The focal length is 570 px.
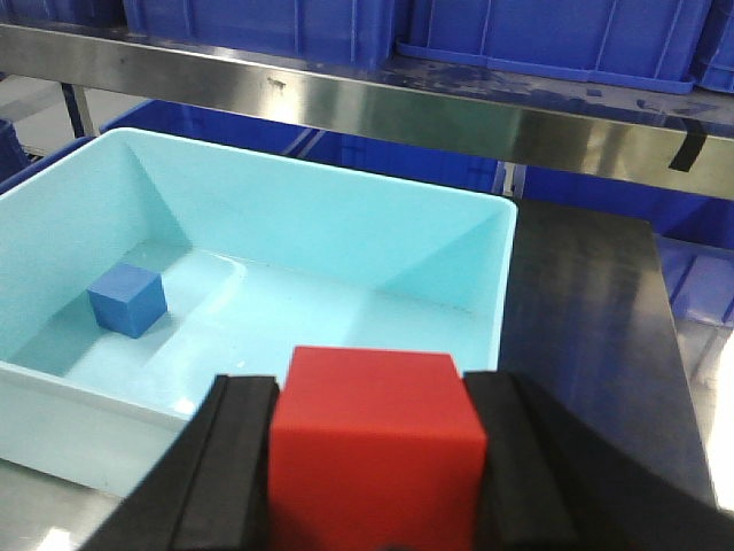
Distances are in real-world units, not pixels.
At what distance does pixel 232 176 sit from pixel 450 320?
206 mm

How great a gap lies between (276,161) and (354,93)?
0.195 meters

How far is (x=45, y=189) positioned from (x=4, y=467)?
0.181m

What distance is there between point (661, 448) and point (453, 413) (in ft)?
1.122

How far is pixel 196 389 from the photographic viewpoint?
0.375 m

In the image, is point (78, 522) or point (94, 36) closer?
point (78, 522)

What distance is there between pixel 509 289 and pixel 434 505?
0.415 m

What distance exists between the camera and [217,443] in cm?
8.7

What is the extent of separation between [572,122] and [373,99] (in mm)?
198

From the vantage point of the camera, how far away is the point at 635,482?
7.4 cm

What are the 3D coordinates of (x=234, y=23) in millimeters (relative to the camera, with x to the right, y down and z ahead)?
(-150, -265, 649)

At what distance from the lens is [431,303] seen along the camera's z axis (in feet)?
1.519

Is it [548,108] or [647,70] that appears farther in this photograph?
[647,70]

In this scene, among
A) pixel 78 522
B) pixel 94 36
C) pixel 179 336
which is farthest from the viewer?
pixel 94 36

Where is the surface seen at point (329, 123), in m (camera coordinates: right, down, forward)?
(-0.040, -0.144, 0.615)

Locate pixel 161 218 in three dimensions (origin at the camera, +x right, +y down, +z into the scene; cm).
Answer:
(-17.7, -3.2, 49.0)

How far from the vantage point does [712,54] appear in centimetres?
66.0

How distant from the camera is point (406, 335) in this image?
16.91 inches

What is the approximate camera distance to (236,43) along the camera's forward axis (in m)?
0.660

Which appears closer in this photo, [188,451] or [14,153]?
[188,451]

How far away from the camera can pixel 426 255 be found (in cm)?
44.2

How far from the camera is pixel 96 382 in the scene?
0.373 m

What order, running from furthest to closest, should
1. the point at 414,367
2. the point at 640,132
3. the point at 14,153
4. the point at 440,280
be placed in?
the point at 14,153 > the point at 640,132 > the point at 440,280 > the point at 414,367
